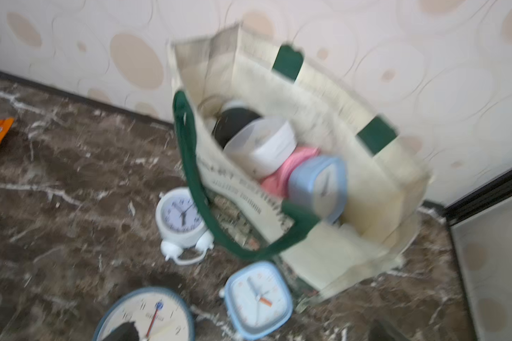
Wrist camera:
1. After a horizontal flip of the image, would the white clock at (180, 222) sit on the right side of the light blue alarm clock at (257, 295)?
Yes
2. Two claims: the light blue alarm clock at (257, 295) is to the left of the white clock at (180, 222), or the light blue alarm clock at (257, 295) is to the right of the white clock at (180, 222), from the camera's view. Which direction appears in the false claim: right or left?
Left
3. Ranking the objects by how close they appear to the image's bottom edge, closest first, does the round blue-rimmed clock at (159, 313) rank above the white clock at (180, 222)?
Yes
